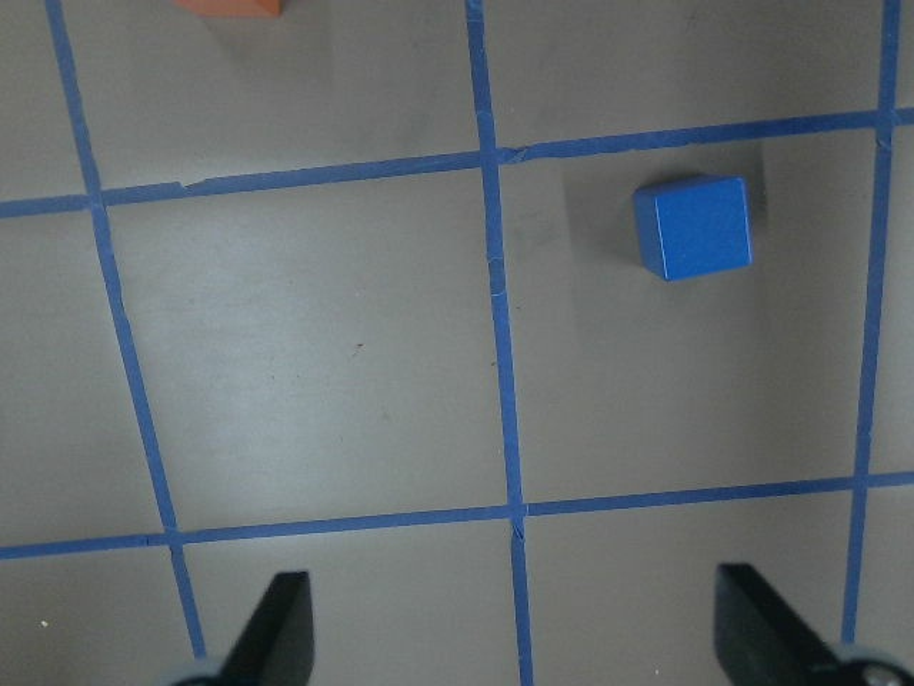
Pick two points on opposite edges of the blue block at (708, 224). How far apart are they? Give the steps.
Real span ≈ 6.3 cm
Edge pixels: (638, 236), (748, 218)
Span in the image = √((748 − 638)² + (236 − 218)²) = 111 px
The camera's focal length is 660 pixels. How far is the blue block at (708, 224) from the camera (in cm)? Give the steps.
Distance from the camera = focal length × real span ÷ span in the image = 660 × 6.3 ÷ 111 = 37.5 cm
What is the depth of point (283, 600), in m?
0.130
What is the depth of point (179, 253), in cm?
42.3
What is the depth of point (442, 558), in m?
0.478
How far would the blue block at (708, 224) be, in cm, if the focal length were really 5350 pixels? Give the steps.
Distance from the camera = focal length × real span ÷ span in the image = 5350 × 6.3 ÷ 111 = 303.6 cm
